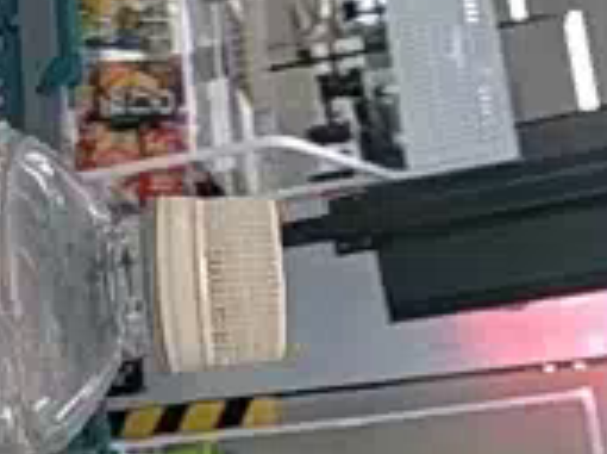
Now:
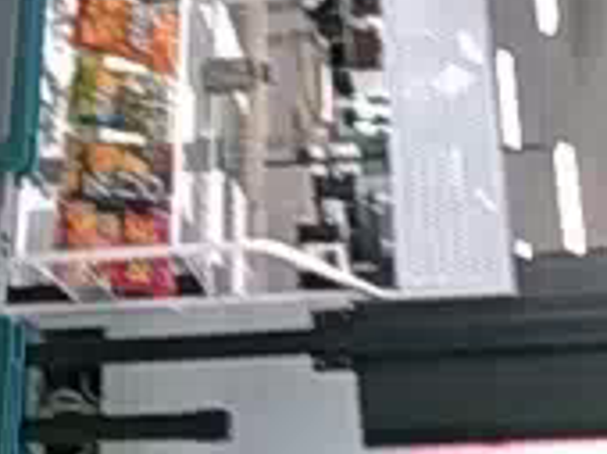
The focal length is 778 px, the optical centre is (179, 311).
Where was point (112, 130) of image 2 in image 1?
[118, 50]
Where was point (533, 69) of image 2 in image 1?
out of view
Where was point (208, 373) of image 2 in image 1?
hidden
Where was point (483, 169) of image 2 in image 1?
[483, 44]
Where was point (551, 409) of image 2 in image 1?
[563, 263]
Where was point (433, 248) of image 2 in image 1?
[440, 126]
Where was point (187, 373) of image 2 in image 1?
hidden
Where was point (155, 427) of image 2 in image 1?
hidden
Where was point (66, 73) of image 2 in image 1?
out of view
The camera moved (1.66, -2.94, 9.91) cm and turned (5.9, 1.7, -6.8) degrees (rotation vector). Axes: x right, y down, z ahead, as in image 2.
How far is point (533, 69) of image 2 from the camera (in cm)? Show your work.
In image 1: out of view, so can't triangulate
Depth by eye ≈ 510.4 cm
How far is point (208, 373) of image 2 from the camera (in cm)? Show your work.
In image 1: hidden, so can't triangulate
Depth by eye ≈ 226.9 cm
